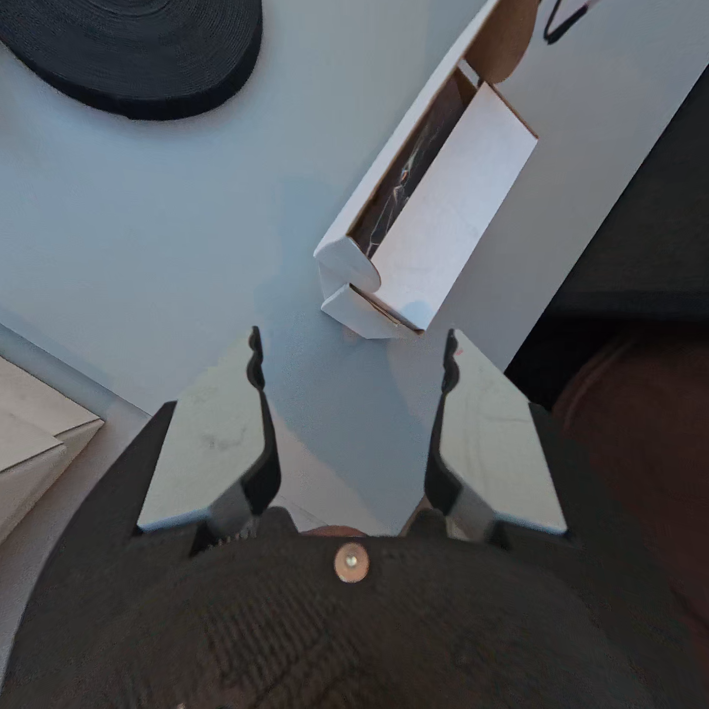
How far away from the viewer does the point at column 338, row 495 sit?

10.7 in

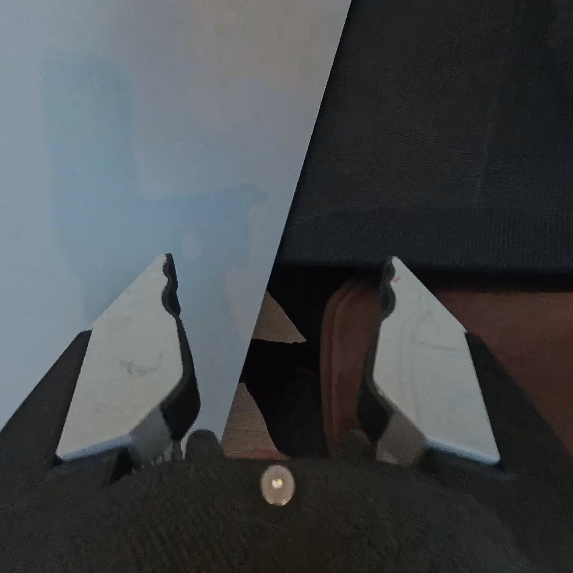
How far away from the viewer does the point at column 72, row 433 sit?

2.4 in

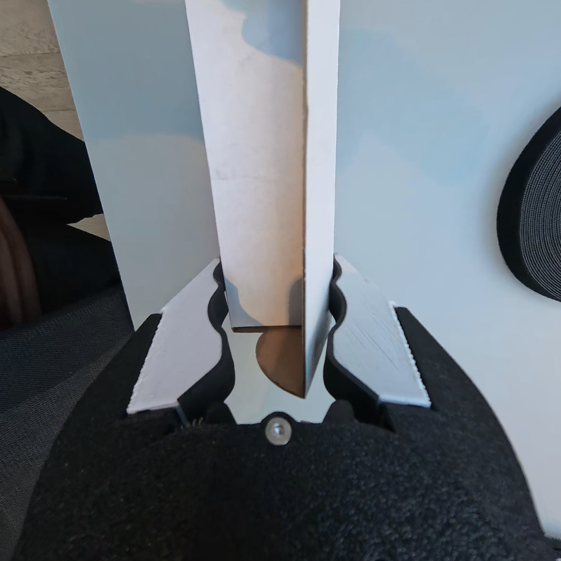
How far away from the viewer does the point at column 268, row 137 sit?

3.8 in

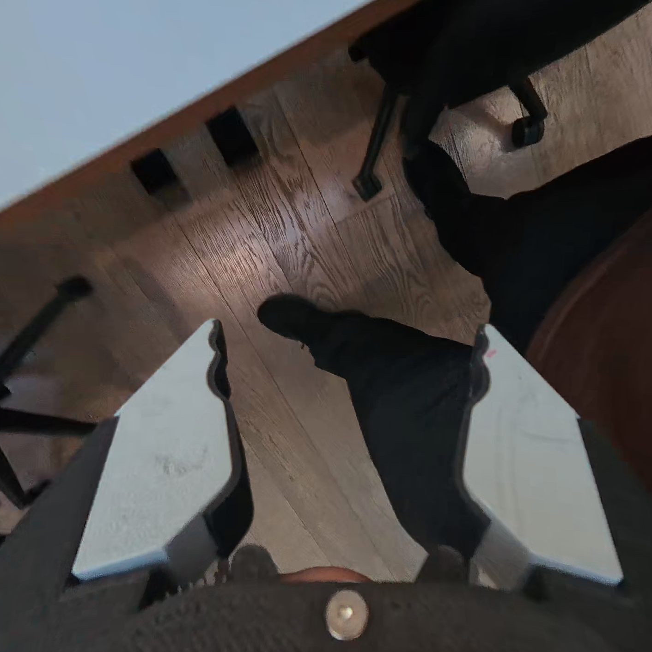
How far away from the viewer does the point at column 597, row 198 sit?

11.7 in

